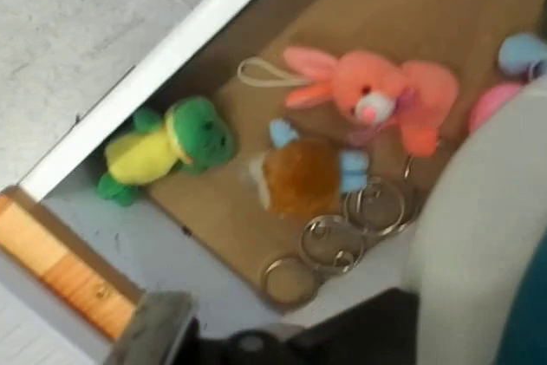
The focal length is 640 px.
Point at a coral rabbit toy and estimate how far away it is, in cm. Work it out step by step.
Location: (386, 95)
Opposite edges: (302, 87), (448, 114)
Apparent size = √((448 - 302)² + (114 - 87)²) = 148 px
Actual size ≈ 7.3 cm
Depth = focal length × actual size / apparent size = 640 × 7.3 / 148 = 31.6 cm
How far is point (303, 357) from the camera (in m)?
0.127
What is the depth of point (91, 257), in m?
0.279
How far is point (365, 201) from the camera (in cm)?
34.2
